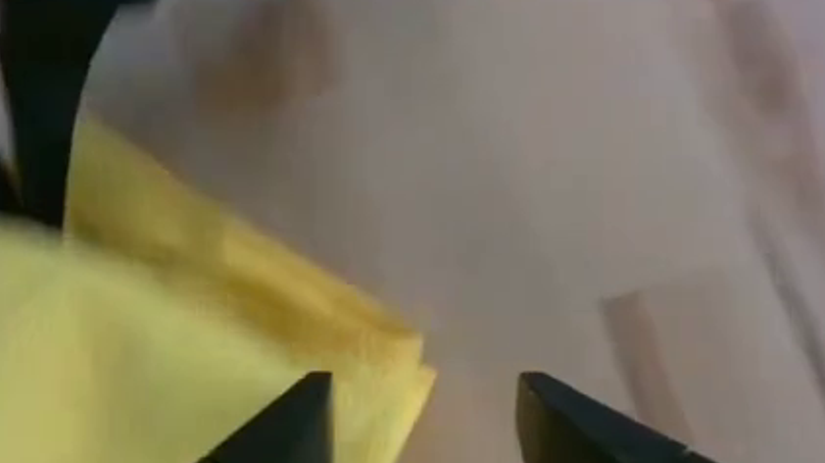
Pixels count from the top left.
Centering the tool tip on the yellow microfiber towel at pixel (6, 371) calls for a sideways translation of 0.091 m to the left.
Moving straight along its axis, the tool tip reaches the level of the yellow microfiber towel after 0.025 m.
